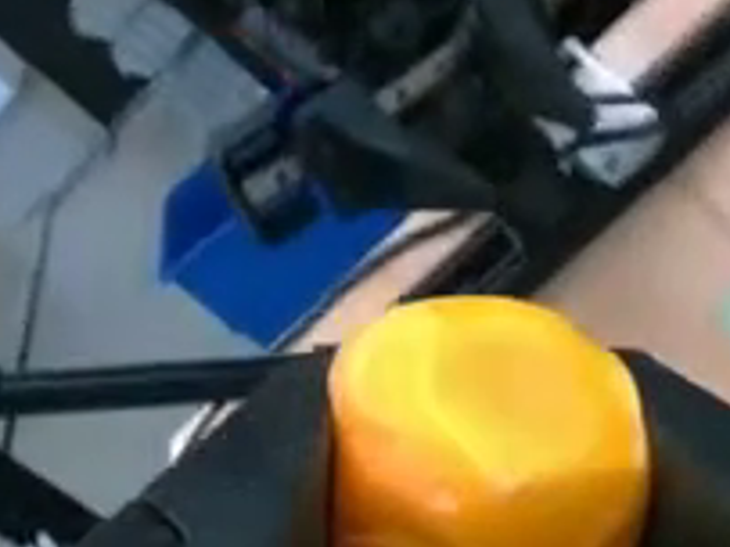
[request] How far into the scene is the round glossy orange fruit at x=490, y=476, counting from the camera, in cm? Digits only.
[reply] 8.7
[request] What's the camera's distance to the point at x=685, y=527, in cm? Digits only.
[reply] 8.2
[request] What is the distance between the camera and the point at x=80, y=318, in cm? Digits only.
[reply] 365.2
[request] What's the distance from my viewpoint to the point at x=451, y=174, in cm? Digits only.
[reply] 42.5
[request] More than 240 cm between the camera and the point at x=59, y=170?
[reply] yes
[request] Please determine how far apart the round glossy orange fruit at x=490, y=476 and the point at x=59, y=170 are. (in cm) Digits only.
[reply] 500.6
